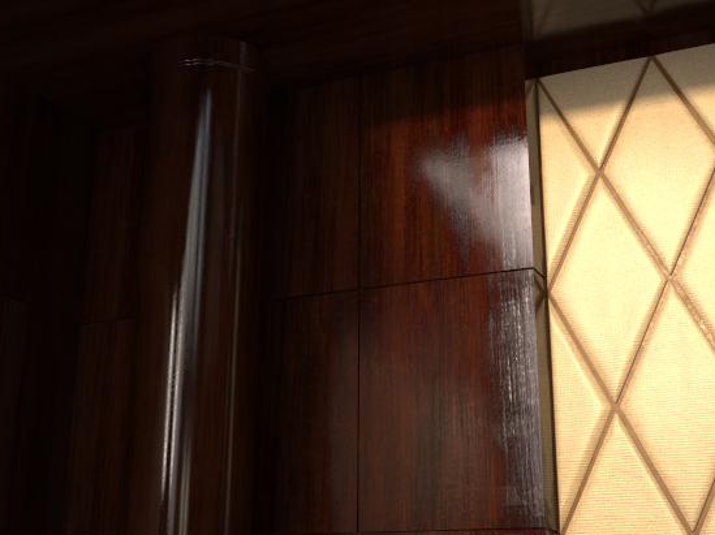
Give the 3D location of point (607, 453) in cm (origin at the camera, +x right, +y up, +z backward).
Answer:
(57, -43, -268)

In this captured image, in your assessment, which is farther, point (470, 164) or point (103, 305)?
point (103, 305)

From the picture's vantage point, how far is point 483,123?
2.96 metres

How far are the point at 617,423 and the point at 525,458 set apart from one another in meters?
0.23

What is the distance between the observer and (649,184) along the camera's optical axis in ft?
9.24

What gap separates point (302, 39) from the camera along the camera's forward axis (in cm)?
296

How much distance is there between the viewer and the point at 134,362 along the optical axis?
2.76 meters

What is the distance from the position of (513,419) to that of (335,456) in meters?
0.46

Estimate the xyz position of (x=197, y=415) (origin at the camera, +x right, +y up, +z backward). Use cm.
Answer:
(-37, -34, -266)

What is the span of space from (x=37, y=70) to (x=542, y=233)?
144 cm

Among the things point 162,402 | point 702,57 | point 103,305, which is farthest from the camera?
point 103,305

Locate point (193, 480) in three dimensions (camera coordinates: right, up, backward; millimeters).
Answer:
(-371, -481, -2612)

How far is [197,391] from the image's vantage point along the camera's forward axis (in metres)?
2.67

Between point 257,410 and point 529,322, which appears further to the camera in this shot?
point 257,410

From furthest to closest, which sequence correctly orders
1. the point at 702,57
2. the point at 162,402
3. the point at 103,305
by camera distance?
the point at 103,305 > the point at 702,57 > the point at 162,402

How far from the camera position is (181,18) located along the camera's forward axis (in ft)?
9.40

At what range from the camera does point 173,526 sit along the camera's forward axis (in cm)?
258

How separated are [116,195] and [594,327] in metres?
1.47

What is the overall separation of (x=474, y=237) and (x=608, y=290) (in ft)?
1.14

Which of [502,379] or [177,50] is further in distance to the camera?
[177,50]

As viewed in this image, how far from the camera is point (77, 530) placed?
10.3ft

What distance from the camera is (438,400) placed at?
2791mm

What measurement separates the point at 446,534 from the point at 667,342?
675 mm
